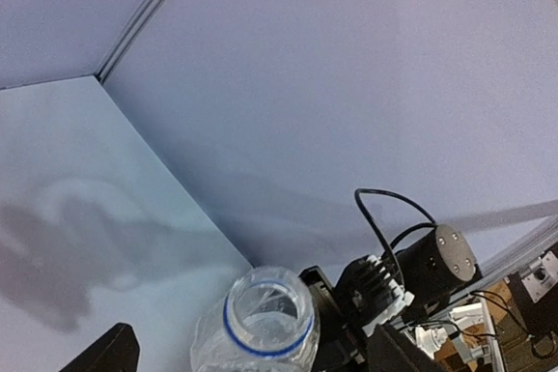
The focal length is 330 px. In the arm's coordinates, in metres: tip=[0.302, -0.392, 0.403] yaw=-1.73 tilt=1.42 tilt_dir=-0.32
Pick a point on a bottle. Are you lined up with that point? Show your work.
Bottle: at (252, 351)
Spot straight below the gripper: (252, 344)
Gap right in the picture ≈ 0.000 m
Gap up in the picture ≈ -0.002 m
Picture right, in the arm's axes = (cos(yaw), sin(yaw)) = (cos(-1.73), sin(-1.73)) = (-0.159, -0.987)
Picture up, in the arm's axes = (-sin(yaw), cos(yaw)) = (0.987, -0.159)
Move = gap right · picture right + gap up · picture up = 0.000 · (-0.159, -0.987) + (-0.002) · (0.987, -0.159) = (-0.002, 0.000) m
Goal = tip + move = (0.302, -0.392) + (-0.002, 0.000) = (0.300, -0.392) m
Length of the move = √((-0.002)² + 0.000²) = 0.002 m
Lined up (within 0.02 m)? 0.002 < 0.02, so yes
